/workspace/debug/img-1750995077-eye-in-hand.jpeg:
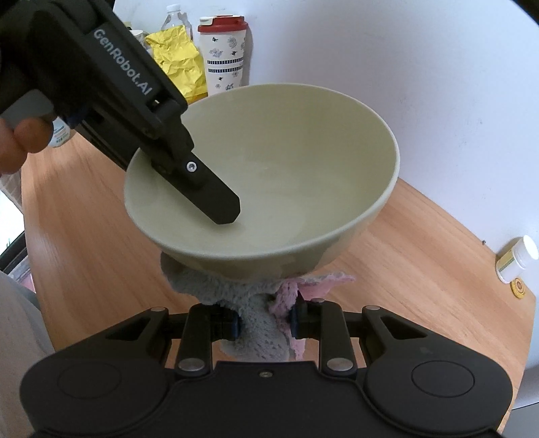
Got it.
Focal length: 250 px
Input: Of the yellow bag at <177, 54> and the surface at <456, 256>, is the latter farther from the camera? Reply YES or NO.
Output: NO
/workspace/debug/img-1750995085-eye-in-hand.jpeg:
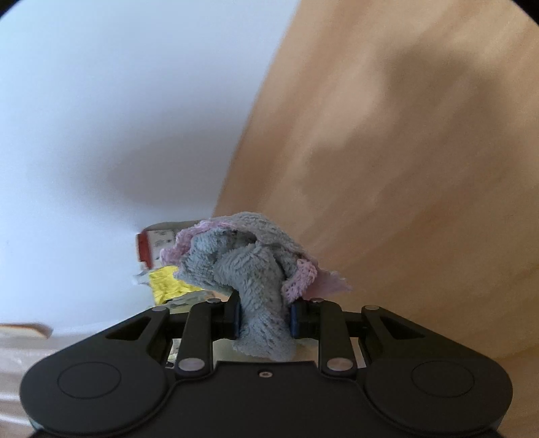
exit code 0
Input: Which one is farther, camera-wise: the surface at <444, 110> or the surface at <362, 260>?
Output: the surface at <362, 260>
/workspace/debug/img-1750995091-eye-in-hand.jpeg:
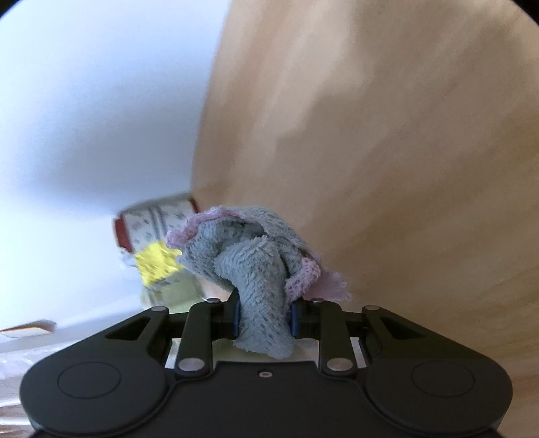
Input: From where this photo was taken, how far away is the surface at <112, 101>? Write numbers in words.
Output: twenty-four centimetres
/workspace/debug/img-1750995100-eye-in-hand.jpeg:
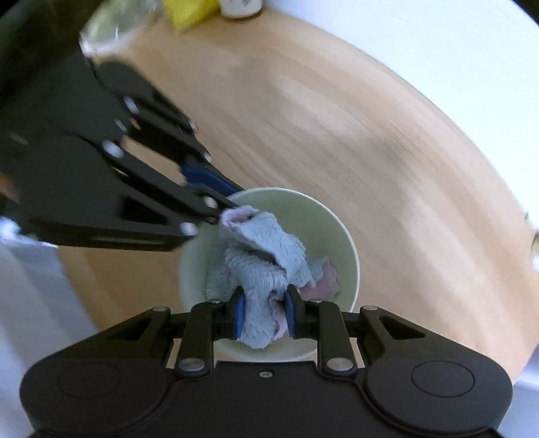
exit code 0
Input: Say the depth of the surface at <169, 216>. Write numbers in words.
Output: ten centimetres
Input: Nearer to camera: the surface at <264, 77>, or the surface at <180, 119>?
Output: the surface at <180, 119>
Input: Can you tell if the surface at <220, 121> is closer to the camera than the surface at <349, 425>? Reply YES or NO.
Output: NO
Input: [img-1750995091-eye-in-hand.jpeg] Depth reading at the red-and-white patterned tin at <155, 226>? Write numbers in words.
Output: forty-nine centimetres
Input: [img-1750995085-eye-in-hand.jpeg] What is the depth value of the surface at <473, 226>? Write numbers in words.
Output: twelve centimetres
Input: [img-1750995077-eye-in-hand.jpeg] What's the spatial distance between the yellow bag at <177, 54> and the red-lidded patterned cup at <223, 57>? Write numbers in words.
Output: thirteen centimetres
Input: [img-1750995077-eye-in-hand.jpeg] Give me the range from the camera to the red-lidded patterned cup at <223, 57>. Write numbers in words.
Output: forty-two centimetres
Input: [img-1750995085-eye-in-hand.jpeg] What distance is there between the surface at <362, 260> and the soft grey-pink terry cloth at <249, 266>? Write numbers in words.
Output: fourteen centimetres
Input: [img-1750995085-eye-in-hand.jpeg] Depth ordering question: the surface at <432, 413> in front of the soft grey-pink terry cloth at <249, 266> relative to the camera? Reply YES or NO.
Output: YES
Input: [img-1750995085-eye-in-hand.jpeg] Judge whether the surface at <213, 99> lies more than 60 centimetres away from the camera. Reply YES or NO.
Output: NO
